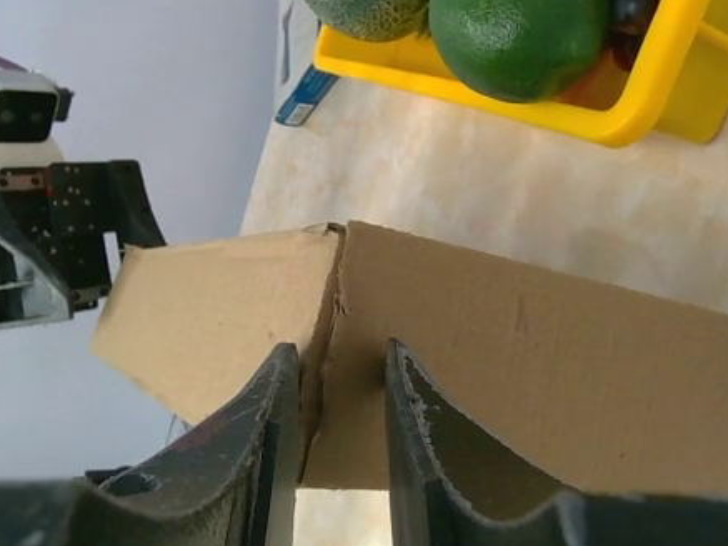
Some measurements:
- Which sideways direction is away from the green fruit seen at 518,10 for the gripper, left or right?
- Left
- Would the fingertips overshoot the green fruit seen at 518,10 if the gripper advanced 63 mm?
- No
